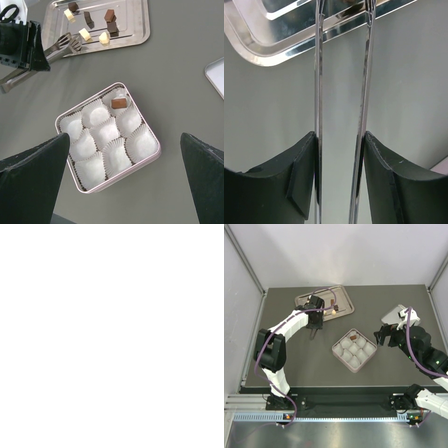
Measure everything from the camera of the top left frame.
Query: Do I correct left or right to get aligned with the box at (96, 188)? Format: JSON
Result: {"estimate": "left"}
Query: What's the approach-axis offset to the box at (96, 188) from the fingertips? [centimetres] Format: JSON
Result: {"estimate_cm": 3.4}
